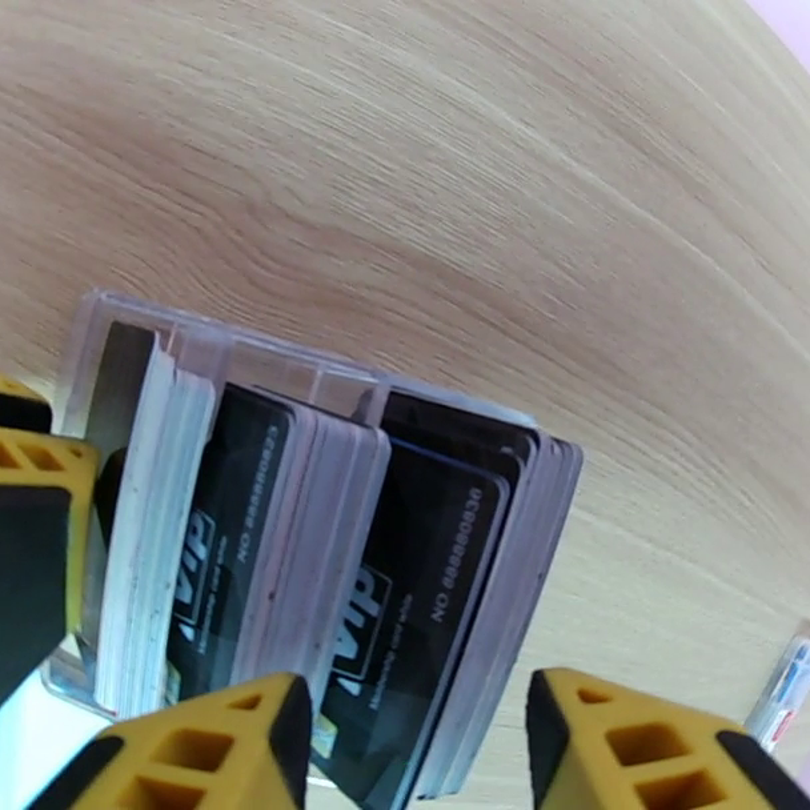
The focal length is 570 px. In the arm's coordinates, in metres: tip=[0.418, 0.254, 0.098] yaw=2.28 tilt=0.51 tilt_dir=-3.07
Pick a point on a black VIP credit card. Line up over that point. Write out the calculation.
Black VIP credit card: pixel (429, 549)
Spot straight below the gripper: (404, 669)
Error right in the image ≈ 0.006 m
Error up in the image ≈ 0.022 m
Image right, in the arm's axes = (cos(yaw), sin(yaw)) = (cos(2.28), sin(2.28)) = (-0.651, 0.759)
Image up, in the arm's axes = (-sin(yaw), cos(yaw)) = (-0.759, -0.651)
Move = error right * image right + error up * image up = 0.006 * (-0.651, 0.759) + 0.022 * (-0.759, -0.651) = (-0.021, -0.010) m
Goal = tip + move = (0.418, 0.254) + (-0.021, -0.010) = (0.397, 0.244) m
Length of the move = sqrt((-0.021)^2 + (-0.010)^2) = 0.023 m
Lined up already (within 0.02 m)? 0.023 >= 0.02, so no
